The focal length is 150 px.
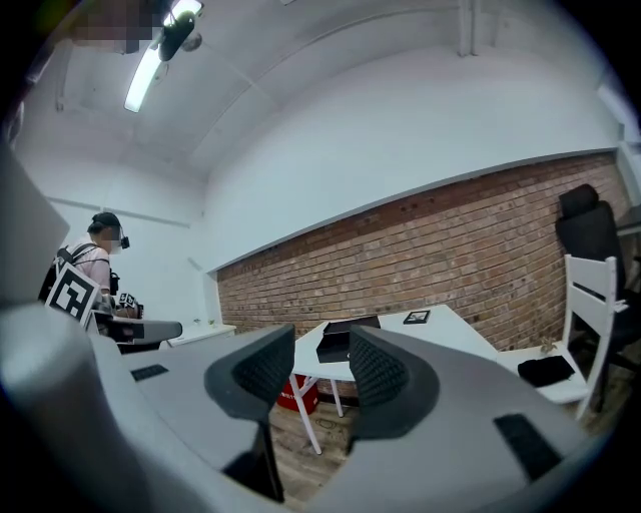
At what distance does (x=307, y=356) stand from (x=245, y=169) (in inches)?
73.88

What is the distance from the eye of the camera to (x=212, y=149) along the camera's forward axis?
168.9 centimetres

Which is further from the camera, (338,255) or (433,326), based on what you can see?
(338,255)

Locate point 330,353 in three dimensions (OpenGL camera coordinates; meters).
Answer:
(0.028, -0.347, -0.467)

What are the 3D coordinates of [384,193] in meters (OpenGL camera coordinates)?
(0.360, 0.343, -0.803)

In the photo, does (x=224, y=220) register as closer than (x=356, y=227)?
No

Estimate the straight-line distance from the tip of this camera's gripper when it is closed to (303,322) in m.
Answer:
1.147

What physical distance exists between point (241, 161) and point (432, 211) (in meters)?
2.057

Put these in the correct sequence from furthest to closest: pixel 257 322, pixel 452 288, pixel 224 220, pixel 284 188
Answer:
pixel 224 220
pixel 257 322
pixel 284 188
pixel 452 288

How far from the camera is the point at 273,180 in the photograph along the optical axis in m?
1.247

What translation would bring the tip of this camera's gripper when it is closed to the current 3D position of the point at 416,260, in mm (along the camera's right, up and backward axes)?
(568, 13, -705)

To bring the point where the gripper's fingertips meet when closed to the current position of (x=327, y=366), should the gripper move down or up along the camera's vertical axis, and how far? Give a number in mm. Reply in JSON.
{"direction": "down", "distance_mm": 331}

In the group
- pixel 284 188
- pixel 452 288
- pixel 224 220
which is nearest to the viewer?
pixel 452 288

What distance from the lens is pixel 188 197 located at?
179.7 centimetres

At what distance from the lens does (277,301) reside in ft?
4.192

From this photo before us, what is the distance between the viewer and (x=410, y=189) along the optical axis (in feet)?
2.432

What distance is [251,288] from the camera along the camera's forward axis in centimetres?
146.3

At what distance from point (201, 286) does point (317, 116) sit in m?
2.373

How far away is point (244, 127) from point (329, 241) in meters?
1.979

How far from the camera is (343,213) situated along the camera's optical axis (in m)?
0.928

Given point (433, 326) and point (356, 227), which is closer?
point (433, 326)

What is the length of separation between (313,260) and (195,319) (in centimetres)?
178.3

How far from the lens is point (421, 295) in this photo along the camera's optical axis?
2.550ft

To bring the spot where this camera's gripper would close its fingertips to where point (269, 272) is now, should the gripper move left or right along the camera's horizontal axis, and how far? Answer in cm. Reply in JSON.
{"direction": "left", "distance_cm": 47.6}

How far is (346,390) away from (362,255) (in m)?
0.995

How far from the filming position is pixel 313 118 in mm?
1116

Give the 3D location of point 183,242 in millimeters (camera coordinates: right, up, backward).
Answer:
(-1899, 141, -1646)
